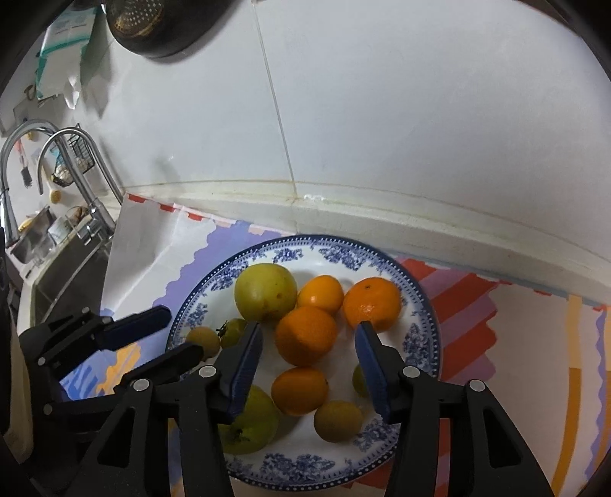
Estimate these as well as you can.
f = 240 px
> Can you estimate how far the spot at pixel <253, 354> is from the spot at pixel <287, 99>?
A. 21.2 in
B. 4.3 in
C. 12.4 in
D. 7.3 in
D. 7.3 in
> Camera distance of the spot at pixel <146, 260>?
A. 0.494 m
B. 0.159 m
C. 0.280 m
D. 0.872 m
C. 0.280 m
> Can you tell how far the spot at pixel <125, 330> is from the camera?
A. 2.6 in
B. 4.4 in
B. 4.4 in
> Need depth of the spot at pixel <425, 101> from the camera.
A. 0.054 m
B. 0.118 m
B. 0.118 m
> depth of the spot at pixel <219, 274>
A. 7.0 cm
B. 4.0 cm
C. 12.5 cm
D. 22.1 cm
D. 22.1 cm
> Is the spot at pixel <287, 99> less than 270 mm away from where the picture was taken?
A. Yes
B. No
A. Yes
